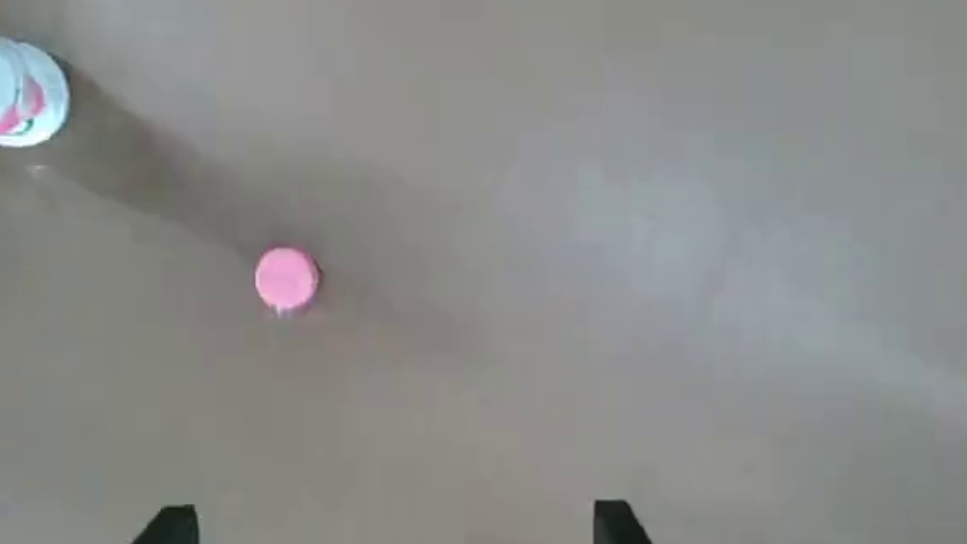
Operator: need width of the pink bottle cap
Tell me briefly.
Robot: Something like 0.041 meters.
